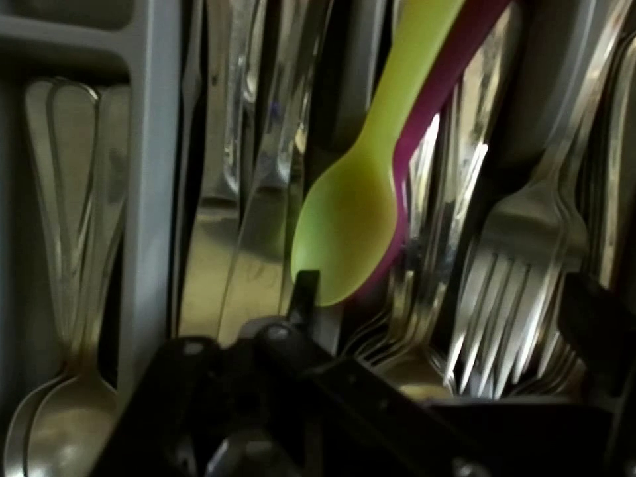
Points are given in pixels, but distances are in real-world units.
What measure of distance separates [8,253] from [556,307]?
207 millimetres

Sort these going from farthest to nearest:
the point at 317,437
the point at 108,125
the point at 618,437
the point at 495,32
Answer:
the point at 108,125 > the point at 495,32 > the point at 317,437 > the point at 618,437

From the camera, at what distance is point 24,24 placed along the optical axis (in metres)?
0.14

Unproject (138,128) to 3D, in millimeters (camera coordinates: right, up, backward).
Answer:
(-54, 33, -151)

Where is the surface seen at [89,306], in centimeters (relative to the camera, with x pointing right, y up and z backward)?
(-8.7, -2.6, -19.0)

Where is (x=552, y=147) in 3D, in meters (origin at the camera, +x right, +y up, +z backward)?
(0.080, 0.031, -0.161)

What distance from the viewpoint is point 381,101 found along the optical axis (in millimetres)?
158

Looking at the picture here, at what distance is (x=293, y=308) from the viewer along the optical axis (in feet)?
0.43

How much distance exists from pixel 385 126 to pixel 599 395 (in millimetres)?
132

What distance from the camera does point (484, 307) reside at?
0.564ft

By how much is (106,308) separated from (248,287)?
55mm

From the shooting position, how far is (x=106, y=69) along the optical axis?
0.17m

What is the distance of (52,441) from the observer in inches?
7.39

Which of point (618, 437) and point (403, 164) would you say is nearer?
point (618, 437)

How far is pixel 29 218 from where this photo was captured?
0.19 m

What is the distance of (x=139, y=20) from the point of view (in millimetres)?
143

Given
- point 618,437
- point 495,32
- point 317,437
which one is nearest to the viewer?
point 618,437

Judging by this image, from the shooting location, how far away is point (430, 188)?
0.562 ft

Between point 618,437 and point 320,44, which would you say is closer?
point 618,437

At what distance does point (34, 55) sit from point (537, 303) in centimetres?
19.1

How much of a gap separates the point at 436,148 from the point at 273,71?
62 millimetres

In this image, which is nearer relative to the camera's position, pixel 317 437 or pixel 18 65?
pixel 317 437
